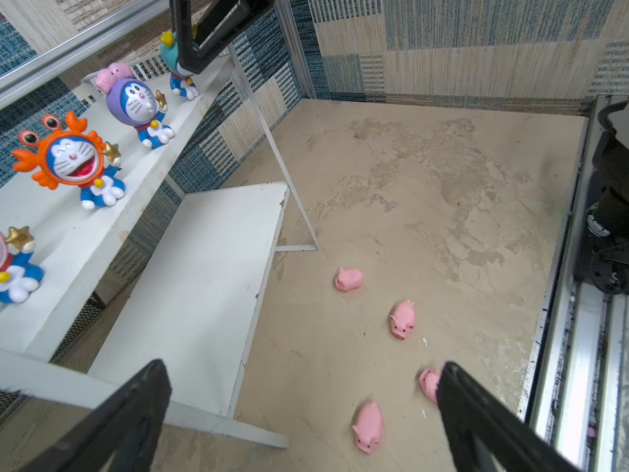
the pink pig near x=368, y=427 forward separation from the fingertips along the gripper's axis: 12cm
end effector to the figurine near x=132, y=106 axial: 13cm
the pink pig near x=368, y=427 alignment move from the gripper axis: Right: 8cm, then down: 25cm
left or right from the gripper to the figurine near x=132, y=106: Left
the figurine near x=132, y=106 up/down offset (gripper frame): Up: 7cm
